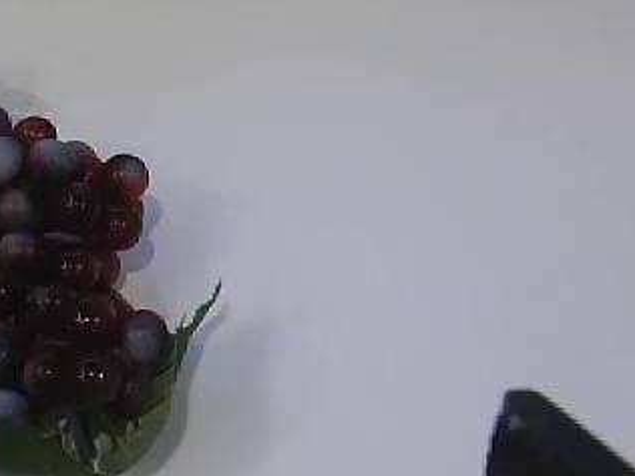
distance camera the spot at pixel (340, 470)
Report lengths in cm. Approximately 35.5 centimeters.
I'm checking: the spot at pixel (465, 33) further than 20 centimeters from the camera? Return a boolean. true
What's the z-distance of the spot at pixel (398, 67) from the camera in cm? I'd estimate 47.7 centimeters.
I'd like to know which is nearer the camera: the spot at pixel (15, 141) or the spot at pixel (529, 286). It looks like the spot at pixel (15, 141) is nearer.
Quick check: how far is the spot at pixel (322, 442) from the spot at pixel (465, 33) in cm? 23.1 centimeters
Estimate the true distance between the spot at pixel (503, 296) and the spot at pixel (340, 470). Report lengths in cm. Just about 10.1 centimeters.
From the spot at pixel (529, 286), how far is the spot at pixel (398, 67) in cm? Roughly 13.2 centimeters in a straight line.
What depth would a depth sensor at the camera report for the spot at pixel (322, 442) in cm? About 36.1 centimeters.
